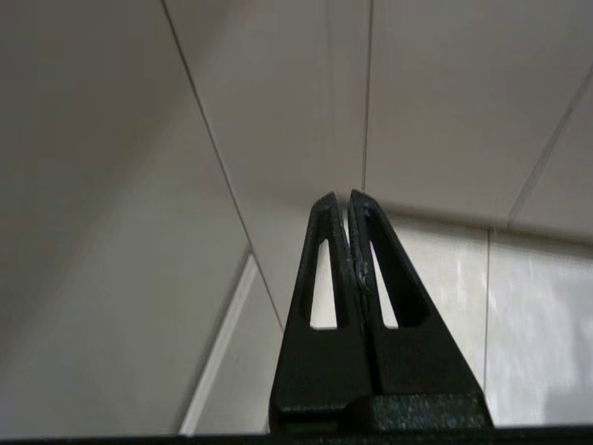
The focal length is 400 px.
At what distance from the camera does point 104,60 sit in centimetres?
21.3

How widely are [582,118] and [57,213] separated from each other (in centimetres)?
73.1

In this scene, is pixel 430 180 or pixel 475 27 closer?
pixel 475 27

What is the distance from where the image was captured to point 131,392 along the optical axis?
29.7 cm

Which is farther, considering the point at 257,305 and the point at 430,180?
the point at 430,180

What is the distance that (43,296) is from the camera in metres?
0.205

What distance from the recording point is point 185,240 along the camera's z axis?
0.329m

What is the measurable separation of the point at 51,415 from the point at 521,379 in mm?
840

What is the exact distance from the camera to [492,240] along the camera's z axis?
954 millimetres

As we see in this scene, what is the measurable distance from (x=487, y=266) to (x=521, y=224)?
0.124 meters

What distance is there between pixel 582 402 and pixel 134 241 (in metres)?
0.886

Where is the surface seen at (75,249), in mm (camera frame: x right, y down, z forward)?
(-119, 15, 219)

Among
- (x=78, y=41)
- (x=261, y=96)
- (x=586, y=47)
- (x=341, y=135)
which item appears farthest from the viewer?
(x=341, y=135)

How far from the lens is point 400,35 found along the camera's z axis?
1.958 feet

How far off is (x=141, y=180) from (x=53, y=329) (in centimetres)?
9.9

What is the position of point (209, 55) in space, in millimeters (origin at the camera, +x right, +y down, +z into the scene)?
(-67, -127, 308)

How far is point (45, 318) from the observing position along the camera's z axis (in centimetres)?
20.8

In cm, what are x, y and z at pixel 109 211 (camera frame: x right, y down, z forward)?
(-11.0, -0.7, 23.8)

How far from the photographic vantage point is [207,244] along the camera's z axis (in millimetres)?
366

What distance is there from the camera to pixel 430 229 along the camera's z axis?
3.266 feet

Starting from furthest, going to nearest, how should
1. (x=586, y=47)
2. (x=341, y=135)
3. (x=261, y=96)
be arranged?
(x=341, y=135)
(x=586, y=47)
(x=261, y=96)

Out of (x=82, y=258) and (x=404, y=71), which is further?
(x=404, y=71)

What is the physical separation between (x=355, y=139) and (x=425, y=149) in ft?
0.456
